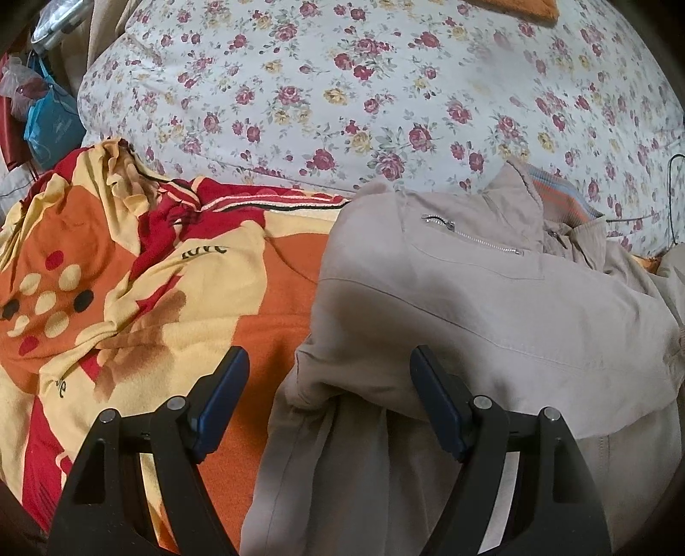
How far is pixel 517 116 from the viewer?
20.8 centimetres

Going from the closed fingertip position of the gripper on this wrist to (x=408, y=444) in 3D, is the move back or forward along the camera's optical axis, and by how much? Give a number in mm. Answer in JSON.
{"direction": "back", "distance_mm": 26}

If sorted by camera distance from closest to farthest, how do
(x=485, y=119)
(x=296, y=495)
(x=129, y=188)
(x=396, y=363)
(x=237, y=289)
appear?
(x=296, y=495) → (x=396, y=363) → (x=237, y=289) → (x=485, y=119) → (x=129, y=188)

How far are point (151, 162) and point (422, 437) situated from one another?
0.470 m

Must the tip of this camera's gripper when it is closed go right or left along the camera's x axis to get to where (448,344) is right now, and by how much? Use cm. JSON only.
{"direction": "right", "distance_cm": 6.4}

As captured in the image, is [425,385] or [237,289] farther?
[237,289]

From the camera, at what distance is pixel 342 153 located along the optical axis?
0.887ft

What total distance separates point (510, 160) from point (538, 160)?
1.75 inches

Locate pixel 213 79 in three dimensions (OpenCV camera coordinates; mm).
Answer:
(-167, -288, 268)

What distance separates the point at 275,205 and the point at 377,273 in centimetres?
18.3

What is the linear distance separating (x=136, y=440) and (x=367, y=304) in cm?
12.7

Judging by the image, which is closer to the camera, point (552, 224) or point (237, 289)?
point (237, 289)

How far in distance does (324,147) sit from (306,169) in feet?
0.113

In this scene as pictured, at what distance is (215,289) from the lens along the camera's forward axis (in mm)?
195

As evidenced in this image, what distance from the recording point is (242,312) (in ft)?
0.588

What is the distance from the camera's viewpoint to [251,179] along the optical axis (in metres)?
0.310

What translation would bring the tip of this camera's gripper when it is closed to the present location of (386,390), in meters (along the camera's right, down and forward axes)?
(0.027, 0.017, -0.016)

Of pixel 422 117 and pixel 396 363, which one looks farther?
pixel 422 117

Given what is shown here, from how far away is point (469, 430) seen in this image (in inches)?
2.42

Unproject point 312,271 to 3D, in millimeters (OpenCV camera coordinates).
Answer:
(-14, -7, 209)

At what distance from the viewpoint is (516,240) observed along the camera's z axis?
0.206m

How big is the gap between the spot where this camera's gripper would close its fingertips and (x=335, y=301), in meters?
0.030

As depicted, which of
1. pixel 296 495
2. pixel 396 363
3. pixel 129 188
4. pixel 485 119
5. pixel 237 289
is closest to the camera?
pixel 296 495

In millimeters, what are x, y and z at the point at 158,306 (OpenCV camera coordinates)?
(-143, 21, 186)

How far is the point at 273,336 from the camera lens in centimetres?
16.5

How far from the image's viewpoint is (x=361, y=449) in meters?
0.104

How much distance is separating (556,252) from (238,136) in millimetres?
397
